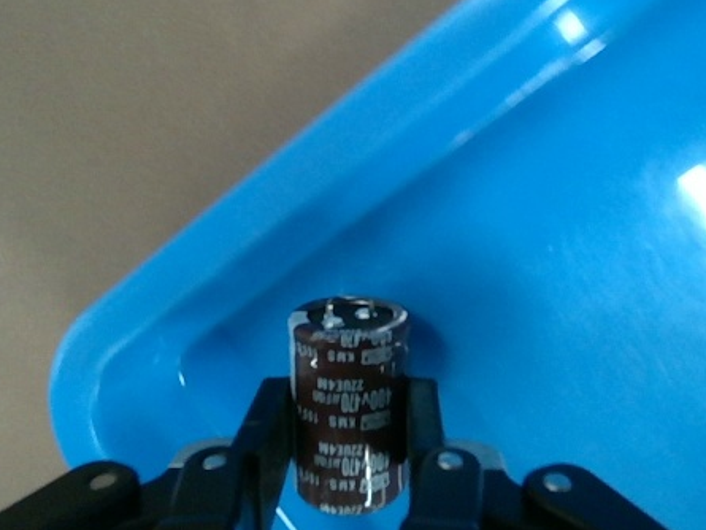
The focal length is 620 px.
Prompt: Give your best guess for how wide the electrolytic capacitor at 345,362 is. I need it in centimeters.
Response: The electrolytic capacitor at 345,362: about 2.6 centimeters.

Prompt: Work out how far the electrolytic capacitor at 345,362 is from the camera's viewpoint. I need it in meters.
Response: I'd say 0.137 meters.

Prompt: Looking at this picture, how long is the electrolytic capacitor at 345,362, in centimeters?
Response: 5.0 centimeters or so.

